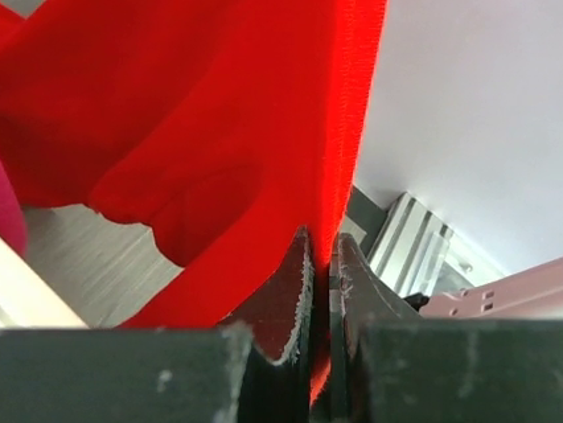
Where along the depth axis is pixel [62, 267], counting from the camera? Maybe 0.454 m.
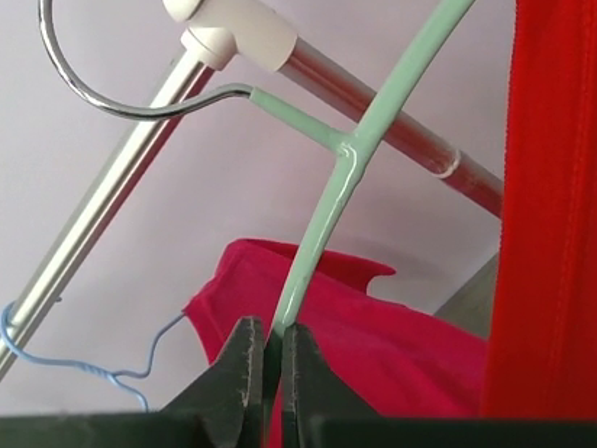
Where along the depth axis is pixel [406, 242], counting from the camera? Maybe 0.732 m.
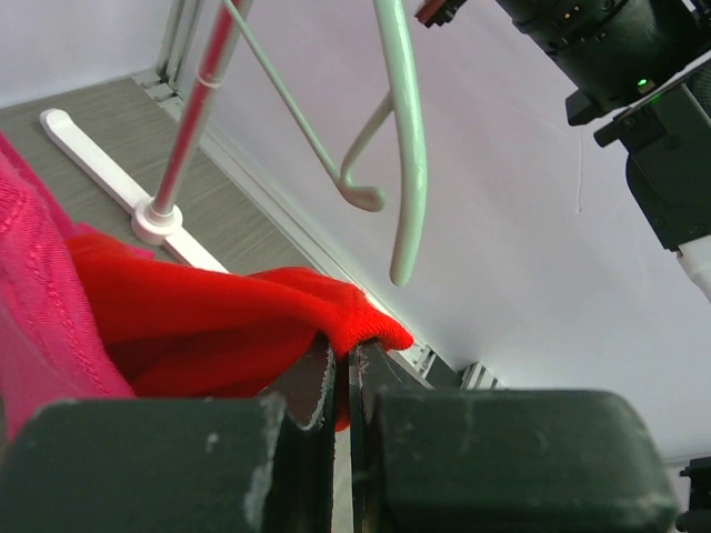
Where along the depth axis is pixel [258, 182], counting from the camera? Maybe 0.712 m.
